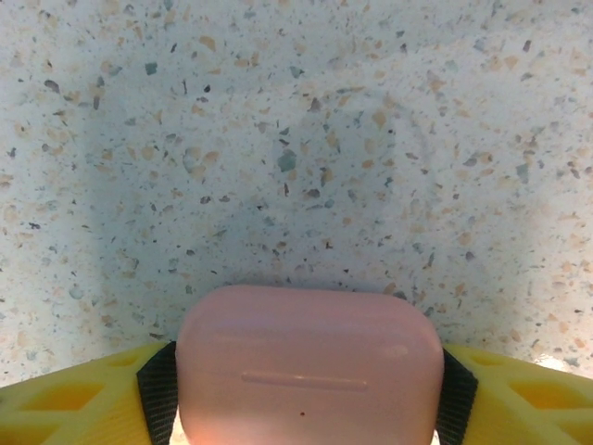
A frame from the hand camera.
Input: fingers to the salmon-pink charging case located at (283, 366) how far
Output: About 0.7 inches.
